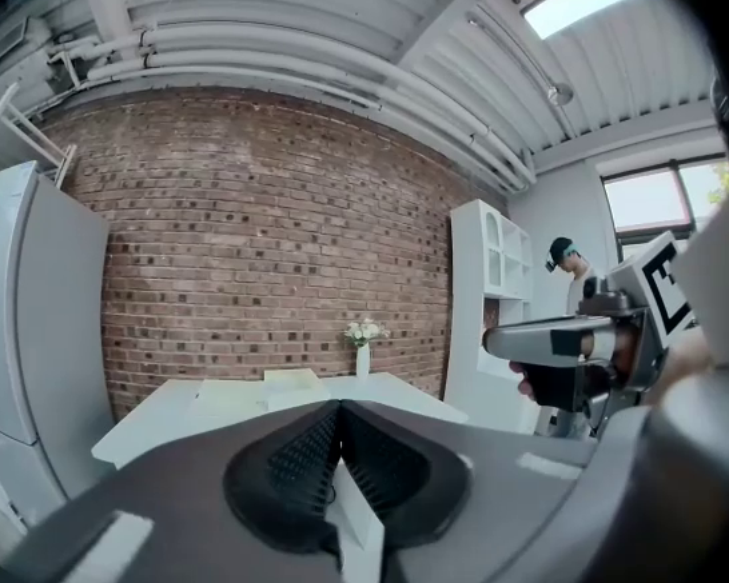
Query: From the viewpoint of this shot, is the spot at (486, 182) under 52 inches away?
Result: No.
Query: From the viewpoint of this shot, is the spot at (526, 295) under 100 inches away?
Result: Yes.
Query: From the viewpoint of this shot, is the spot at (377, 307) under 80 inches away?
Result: Yes.
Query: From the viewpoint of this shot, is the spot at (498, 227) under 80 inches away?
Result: Yes.
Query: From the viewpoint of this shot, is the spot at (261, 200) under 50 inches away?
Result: Yes.
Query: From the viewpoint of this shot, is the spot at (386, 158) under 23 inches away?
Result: No.
